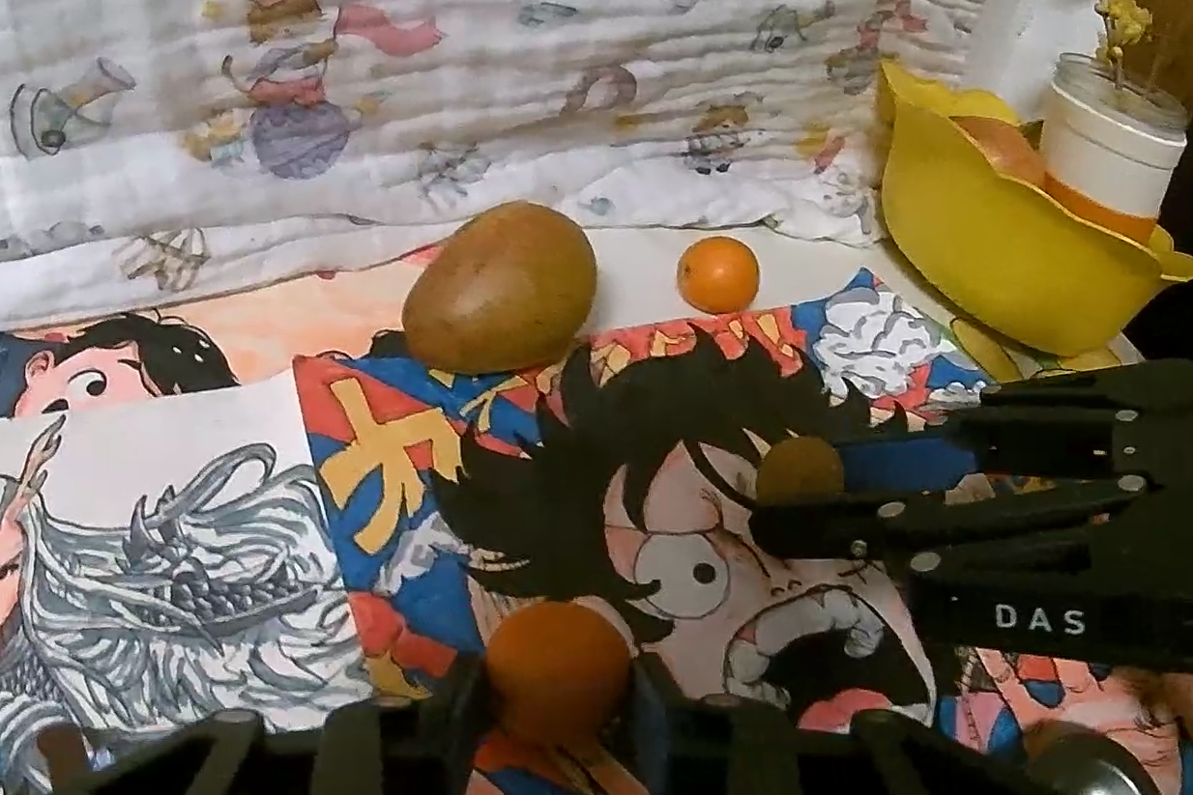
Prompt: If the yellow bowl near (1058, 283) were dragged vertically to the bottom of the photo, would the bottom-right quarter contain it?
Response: yes

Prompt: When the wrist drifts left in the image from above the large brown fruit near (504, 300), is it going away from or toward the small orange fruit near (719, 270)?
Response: away from

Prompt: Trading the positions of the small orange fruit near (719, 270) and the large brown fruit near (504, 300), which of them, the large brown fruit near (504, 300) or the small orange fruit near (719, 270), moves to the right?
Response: the large brown fruit

